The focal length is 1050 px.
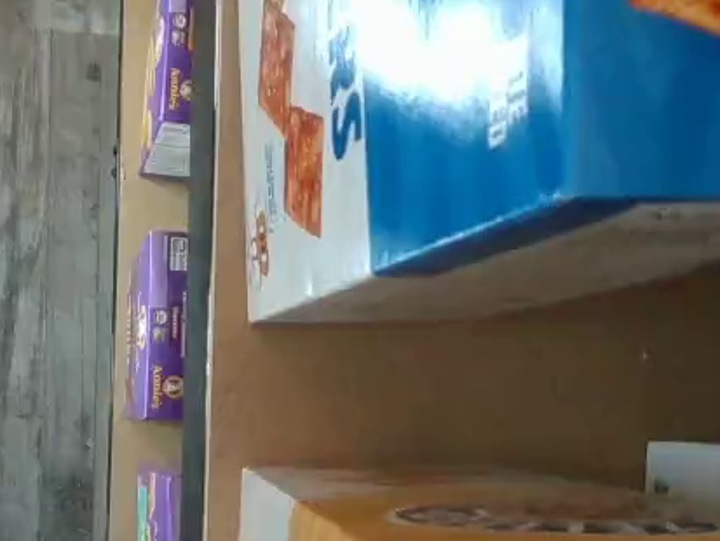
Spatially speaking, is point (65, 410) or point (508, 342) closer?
point (508, 342)

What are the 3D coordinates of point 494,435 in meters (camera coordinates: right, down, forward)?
(0.043, 0.053, 0.336)

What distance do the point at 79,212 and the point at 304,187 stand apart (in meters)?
0.817

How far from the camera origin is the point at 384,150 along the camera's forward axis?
185mm

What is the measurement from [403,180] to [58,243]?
0.883 metres

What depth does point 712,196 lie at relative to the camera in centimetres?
11.8

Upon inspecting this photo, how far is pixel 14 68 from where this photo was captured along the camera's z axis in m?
1.019

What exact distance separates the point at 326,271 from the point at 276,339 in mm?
99

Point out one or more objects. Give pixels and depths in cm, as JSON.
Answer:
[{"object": "blue box", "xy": [550, 74], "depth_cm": 12.6}]

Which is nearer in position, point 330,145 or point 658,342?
point 330,145

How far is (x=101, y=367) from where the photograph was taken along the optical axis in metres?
1.002

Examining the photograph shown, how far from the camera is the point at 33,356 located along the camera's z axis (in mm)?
987

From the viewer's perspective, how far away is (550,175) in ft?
0.406

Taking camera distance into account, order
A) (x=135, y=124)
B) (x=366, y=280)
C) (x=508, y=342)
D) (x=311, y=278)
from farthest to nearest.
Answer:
(x=135, y=124) → (x=508, y=342) → (x=311, y=278) → (x=366, y=280)

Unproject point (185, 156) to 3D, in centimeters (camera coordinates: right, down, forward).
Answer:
(-14.6, -9.5, 88.7)

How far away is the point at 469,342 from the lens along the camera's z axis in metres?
0.337

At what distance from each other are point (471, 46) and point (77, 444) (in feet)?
2.969

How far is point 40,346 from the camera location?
990mm
